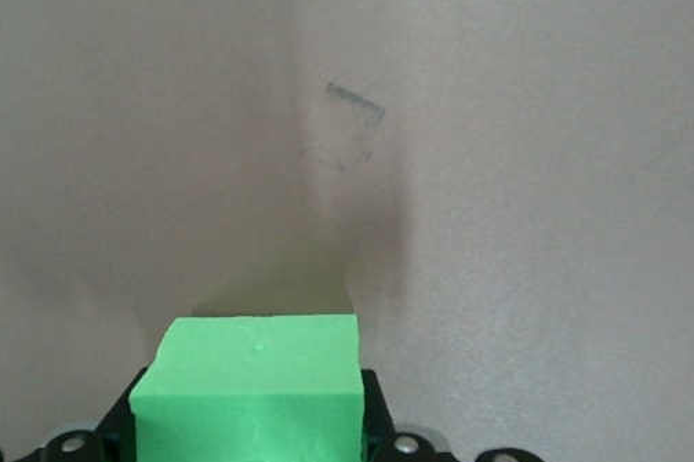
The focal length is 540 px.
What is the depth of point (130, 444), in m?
0.13
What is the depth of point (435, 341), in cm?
17.6
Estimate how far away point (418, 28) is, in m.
0.16
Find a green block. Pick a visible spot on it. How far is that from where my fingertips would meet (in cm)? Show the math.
Where the fingertips would meet: pixel (256, 414), depth ~ 16.4 cm
Green block: pixel (247, 406), depth ~ 12.5 cm
Forward = object depth - fingertip depth = 12.5 - 16.4 = -3.9 cm
Right of the fingertips ~ 0.0 cm
Down from the fingertips ~ -1.7 cm
Distance = sqrt(forward**2 + right**2 + down**2) = sqrt((-3.9)**2 + 0.0**2 + (-1.7)**2) = 4.3 cm
